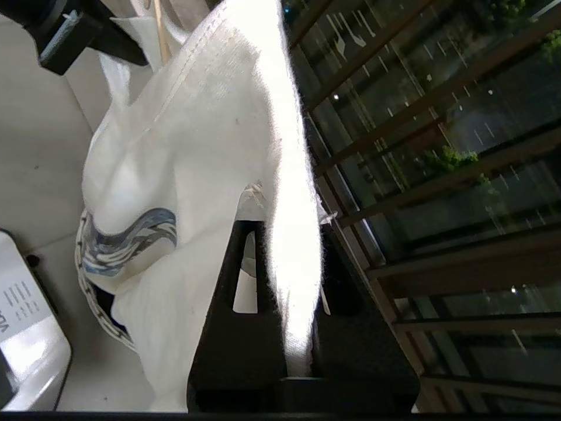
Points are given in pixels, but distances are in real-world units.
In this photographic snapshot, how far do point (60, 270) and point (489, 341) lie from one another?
898 mm

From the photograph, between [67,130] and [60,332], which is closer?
[60,332]

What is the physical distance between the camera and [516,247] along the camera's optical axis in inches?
24.67

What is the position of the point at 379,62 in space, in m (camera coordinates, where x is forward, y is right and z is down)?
(0.694, 0.174, -0.263)

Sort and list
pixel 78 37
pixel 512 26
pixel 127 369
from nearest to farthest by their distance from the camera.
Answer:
pixel 78 37
pixel 512 26
pixel 127 369

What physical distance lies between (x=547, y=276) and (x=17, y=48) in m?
1.259

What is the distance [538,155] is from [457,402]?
514mm

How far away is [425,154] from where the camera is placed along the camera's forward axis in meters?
0.691

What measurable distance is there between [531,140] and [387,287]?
1.297 feet

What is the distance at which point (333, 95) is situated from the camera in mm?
788

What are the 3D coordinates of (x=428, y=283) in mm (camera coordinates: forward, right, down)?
(764, 284, 142)

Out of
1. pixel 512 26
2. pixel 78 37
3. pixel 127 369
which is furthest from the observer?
pixel 127 369

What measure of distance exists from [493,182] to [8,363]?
0.821 m

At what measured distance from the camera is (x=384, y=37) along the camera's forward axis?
0.668m

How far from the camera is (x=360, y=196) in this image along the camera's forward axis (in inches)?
32.65

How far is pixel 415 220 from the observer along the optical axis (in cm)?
76.8

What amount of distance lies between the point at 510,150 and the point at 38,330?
0.792 m

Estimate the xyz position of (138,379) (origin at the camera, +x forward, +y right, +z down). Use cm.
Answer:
(83.2, -32.4, 38.5)

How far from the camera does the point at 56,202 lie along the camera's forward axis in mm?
868

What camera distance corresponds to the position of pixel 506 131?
594 millimetres

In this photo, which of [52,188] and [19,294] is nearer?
[19,294]

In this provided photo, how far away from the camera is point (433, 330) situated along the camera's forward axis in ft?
2.558
